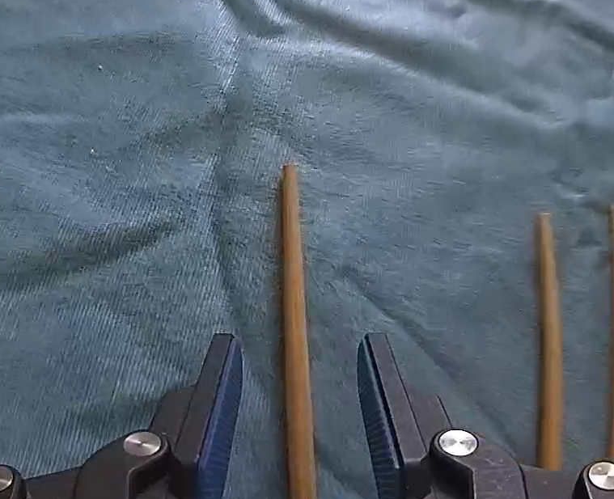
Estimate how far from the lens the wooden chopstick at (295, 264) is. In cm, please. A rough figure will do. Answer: 16 centimeters, roughly.
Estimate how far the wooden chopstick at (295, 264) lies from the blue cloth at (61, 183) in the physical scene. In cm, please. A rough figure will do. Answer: Best guess: 8 centimeters.
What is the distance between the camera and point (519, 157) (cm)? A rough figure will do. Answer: Roughly 21 centimeters.
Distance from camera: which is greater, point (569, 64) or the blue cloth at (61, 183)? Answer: Point (569, 64) is further.
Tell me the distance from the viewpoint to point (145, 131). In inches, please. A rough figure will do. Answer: About 7 inches from the camera.
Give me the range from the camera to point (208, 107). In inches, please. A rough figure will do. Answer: Roughly 7 inches from the viewpoint.
